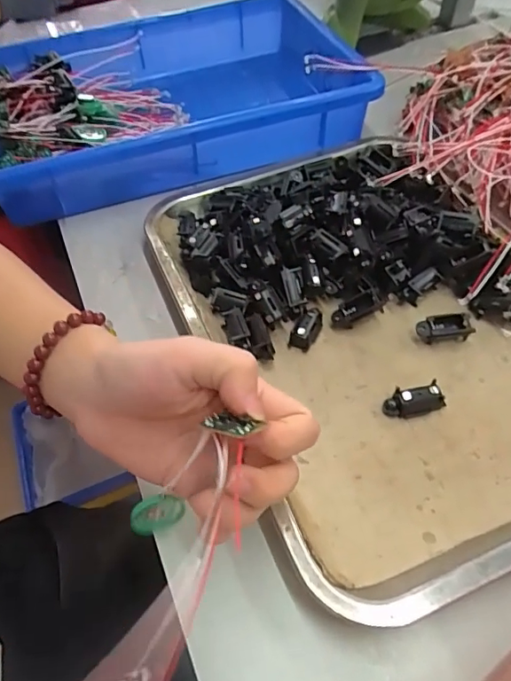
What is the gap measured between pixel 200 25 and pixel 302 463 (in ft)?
1.631

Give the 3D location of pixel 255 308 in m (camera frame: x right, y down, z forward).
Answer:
(-0.001, -0.022, 0.344)

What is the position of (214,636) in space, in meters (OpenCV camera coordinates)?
(-0.021, 0.146, 0.244)

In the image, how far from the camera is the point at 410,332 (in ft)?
1.133

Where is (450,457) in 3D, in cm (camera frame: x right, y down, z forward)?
(11.3, 6.8, 29.1)

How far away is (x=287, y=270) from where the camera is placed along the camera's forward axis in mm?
350

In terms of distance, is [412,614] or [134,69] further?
[134,69]

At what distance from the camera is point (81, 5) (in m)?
0.718

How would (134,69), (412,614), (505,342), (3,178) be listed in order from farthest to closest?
(134,69)
(3,178)
(505,342)
(412,614)

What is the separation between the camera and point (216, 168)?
1.512ft

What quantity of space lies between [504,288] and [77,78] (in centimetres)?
45.1

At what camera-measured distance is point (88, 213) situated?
44.2cm

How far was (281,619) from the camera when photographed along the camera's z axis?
0.245m

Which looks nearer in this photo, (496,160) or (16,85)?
(496,160)

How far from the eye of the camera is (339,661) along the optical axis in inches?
9.23

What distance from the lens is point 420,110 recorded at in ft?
1.433

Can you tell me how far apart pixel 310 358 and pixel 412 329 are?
7.5cm

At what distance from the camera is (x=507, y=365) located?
1.077ft

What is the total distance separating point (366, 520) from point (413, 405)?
0.246 ft

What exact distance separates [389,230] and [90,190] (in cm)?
25.4

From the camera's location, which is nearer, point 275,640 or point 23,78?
point 275,640

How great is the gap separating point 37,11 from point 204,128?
46.5cm

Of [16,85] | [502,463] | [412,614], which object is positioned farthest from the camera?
[16,85]
